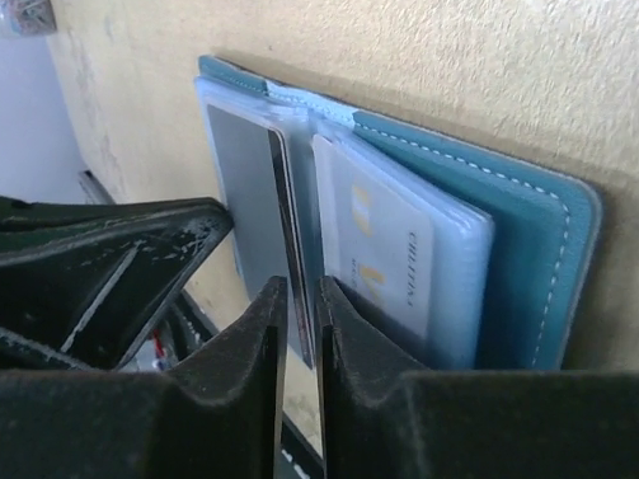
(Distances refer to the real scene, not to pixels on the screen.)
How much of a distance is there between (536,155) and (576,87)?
0.01 metres

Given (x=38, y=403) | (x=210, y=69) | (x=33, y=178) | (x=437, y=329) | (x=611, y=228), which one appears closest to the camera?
(x=38, y=403)

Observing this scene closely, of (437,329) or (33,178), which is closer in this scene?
(437,329)

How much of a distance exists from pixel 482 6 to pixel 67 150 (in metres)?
0.68

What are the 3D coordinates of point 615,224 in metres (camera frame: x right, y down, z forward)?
(0.048, -0.002, 0.081)

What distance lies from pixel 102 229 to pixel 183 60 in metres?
0.09

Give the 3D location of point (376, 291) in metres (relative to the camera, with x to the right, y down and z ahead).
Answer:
(0.013, 0.012, 0.119)

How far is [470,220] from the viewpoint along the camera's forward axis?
89 mm

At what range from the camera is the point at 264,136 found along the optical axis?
0.14 meters

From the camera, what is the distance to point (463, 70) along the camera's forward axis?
0.10 m

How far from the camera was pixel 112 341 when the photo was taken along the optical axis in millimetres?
193

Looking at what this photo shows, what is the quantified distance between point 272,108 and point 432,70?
0.170ft

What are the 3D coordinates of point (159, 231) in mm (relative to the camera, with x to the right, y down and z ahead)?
(-59, -3, 183)

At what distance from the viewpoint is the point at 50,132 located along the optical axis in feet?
2.08

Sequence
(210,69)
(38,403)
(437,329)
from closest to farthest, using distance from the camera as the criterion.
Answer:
1. (38,403)
2. (437,329)
3. (210,69)

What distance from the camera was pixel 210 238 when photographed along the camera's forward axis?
0.629 ft

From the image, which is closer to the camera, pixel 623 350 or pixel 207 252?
pixel 623 350

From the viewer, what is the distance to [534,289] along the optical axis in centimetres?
9.1

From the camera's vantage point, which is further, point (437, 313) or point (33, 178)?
point (33, 178)

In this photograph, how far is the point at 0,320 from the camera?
0.559 feet

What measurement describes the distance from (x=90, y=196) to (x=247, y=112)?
0.57 metres

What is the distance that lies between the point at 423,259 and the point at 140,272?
0.12 meters

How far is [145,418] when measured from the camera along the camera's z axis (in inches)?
1.33
